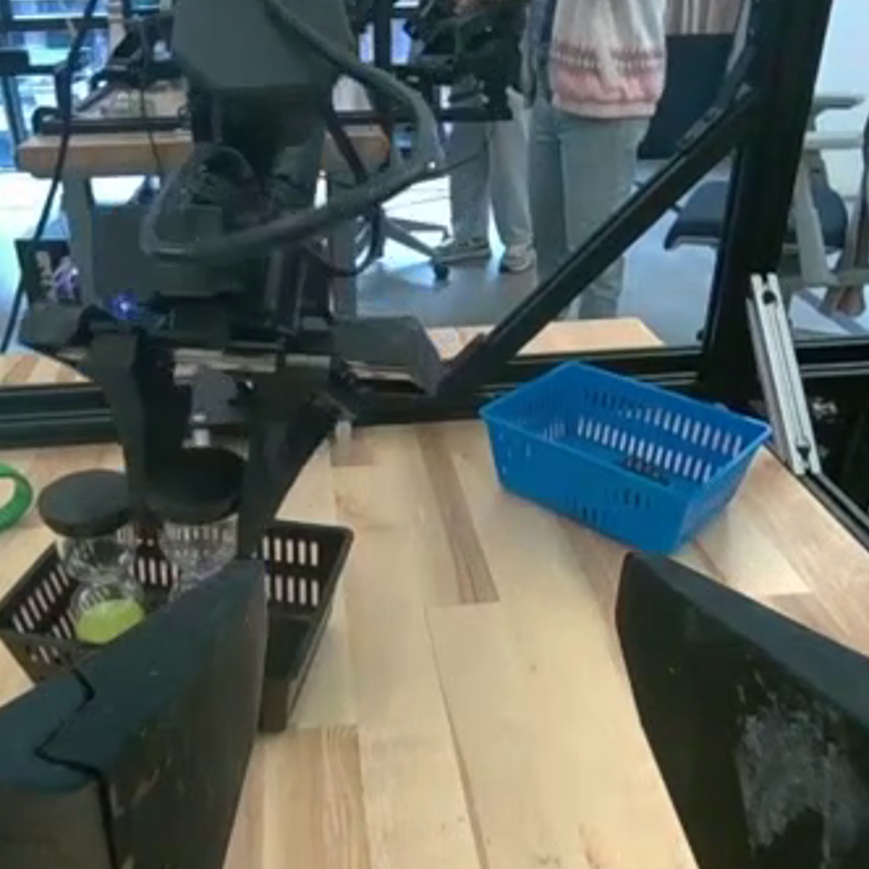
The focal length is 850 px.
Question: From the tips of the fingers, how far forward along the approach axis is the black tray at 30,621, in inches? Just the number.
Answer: 10.4

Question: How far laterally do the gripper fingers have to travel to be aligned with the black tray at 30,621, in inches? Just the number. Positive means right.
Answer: -7.1

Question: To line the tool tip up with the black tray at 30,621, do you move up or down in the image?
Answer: down

